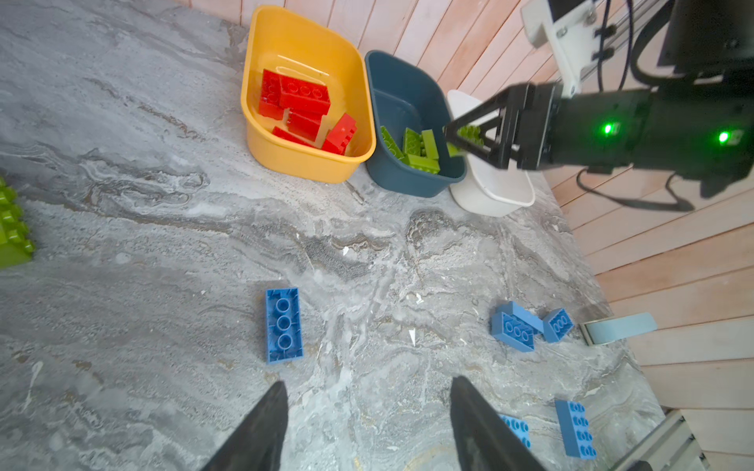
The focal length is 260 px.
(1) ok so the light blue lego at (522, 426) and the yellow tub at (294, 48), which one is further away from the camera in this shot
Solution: yellow tub
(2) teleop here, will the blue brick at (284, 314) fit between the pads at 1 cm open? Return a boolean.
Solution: False
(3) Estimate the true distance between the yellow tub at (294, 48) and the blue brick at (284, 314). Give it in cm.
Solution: 38.8
